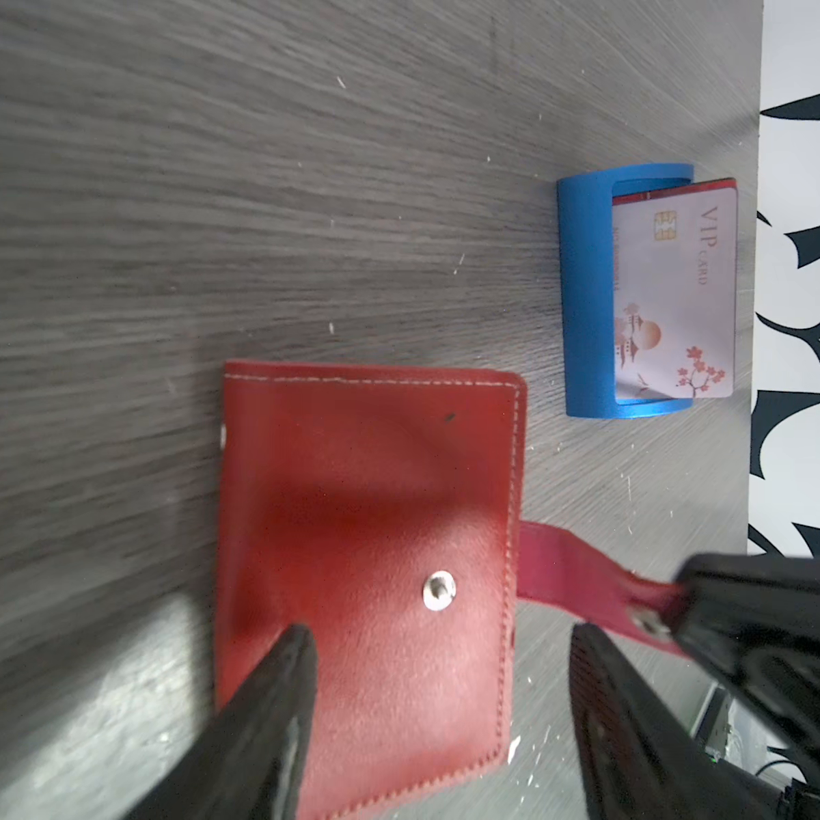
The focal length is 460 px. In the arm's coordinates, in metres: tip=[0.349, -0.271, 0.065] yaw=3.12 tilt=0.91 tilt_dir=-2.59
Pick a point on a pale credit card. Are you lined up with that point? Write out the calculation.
Pale credit card: pixel (675, 226)
Where the gripper would land if lowered straight down: (394, 640)
Error right in the picture ≈ 0.155 m
Error up in the picture ≈ 0.118 m
Picture right, in the arm's axes = (cos(yaw), sin(yaw)) = (cos(3.12), sin(3.12)) = (-1.000, 0.022)
Picture up, in the arm's axes = (-sin(yaw), cos(yaw)) = (-0.022, -1.000)
Move = error right × picture right + error up × picture up = 0.155 × (-1.000, 0.022) + 0.118 × (-0.022, -1.000) = (-0.158, -0.115) m
New position = tip + move = (0.349, -0.271) + (-0.158, -0.115) = (0.191, -0.386) m
Distance to move = √((-0.158)² + (-0.115)²) = 0.195 m
Lined up (within 0.02 m)? 0.195 ≥ 0.02, so no
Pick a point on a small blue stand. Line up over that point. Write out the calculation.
Small blue stand: pixel (588, 192)
Where the gripper would land if lowered straight down: (394, 640)
Error right in the picture ≈ 0.129 m
Error up in the picture ≈ 0.133 m
Picture right, in the arm's axes = (cos(yaw), sin(yaw)) = (cos(3.12), sin(3.12)) = (-1.000, 0.022)
Picture up, in the arm's axes = (-sin(yaw), cos(yaw)) = (-0.022, -1.000)
Move = error right × picture right + error up × picture up = 0.129 × (-1.000, 0.022) + 0.133 × (-0.022, -1.000) = (-0.132, -0.130) m
New position = tip + move = (0.349, -0.271) + (-0.132, -0.130) = (0.217, -0.401) m
Distance to move = √((-0.132)² + (-0.130)²) = 0.185 m
Lined up already (within 0.02 m)? 0.185 ≥ 0.02, so no
